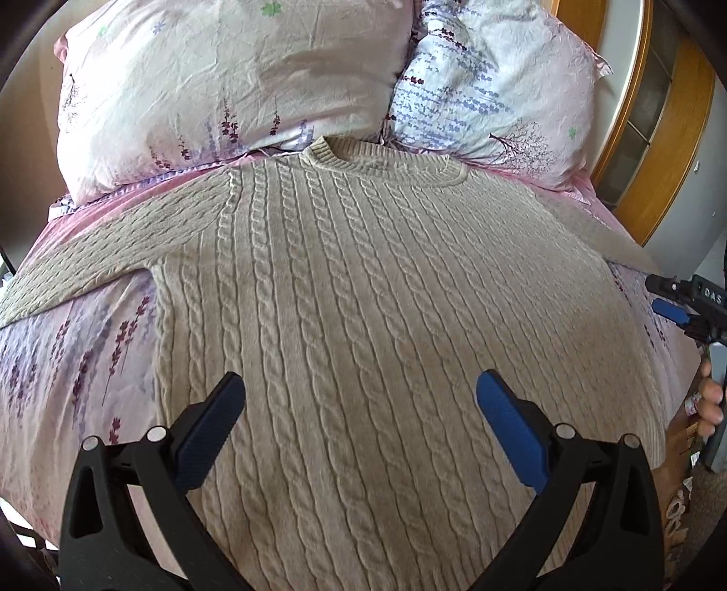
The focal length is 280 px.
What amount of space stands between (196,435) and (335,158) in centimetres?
34.3

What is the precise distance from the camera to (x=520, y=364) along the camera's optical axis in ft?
0.585

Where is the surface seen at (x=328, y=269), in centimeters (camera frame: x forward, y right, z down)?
(21.1, -2.5, -2.1)

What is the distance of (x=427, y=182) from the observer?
0.326 m

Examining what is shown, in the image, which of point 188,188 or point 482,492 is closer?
point 482,492

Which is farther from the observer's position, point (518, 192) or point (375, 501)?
point (518, 192)

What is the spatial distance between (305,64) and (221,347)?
312 mm

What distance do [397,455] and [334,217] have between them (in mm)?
208

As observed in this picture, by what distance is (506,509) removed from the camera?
0.113 m

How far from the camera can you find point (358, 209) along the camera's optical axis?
0.270 m

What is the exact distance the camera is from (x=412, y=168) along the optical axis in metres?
0.354

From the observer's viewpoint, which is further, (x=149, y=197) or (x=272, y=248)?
(x=149, y=197)

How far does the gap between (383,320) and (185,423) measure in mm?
141

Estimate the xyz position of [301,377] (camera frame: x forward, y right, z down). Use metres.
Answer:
(0.154, -0.035, 0.046)

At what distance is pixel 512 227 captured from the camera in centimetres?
29.4

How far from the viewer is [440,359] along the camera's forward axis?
17.6 cm

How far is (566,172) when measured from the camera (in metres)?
0.383

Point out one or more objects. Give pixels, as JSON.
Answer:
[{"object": "beige cable-knit sweater", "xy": [364, 291]}, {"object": "pink flowered sheet", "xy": [68, 364]}, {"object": "wooden-framed glass door", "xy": [659, 114]}]
